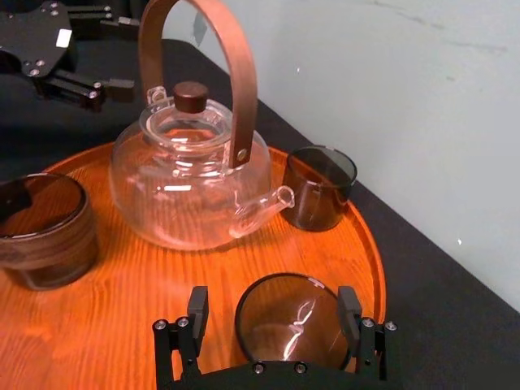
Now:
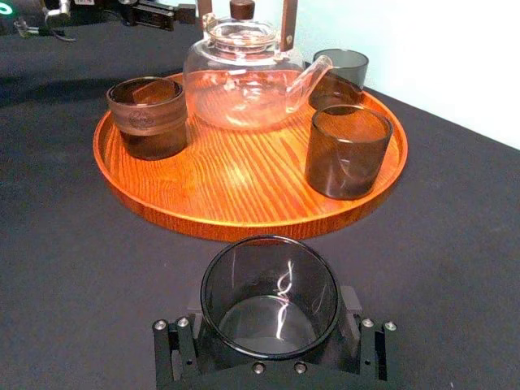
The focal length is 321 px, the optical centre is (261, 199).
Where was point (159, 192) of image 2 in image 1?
[14, 364]
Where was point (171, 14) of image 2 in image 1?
[96, 94]
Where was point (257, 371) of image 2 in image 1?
on the gripper
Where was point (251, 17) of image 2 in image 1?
[201, 110]
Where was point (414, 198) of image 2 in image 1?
out of view
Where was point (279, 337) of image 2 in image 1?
out of view
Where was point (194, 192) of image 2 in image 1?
[66, 370]
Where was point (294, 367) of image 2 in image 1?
on the gripper
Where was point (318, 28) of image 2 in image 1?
[310, 99]
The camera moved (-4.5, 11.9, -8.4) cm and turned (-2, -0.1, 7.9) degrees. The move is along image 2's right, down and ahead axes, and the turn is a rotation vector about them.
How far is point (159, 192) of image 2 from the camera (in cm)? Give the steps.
Same point in image 1: (14, 364)
Lens distortion: small
With the camera's turn undone = (14, 364) rotated by (2, 0.1, -7.9) degrees = (43, 381)
Disparity in y = 381 - 192 = 189 px
Pixels from centre = 381 - 199 = 182 px
Depth = (focal length × move down - pixels from centre × move ahead) / disparity = (321 × 11.9 - 182 × (-8.4)) / 189 = (3819.9 - (-1528.8)) / 189 = 5348.7 / 189 = 28.3 cm
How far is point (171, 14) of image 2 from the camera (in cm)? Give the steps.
Same point in image 1: (96, 94)
Lens distortion: small
With the camera's turn undone = (96, 94) rotated by (2, 0.1, -7.9) degrees = (81, 106)
Disparity in y = 106 - 14 = 92 px
Pixels from centre = 106 - 199 = -93 px
Depth = (focal length × move down - pixels from centre × move ahead) / disparity = (321 × 11.9 - (-93) × (-8.4)) / 92 = (3819.9 - 781.2) / 92 = 3038.7 / 92 = 33.0 cm
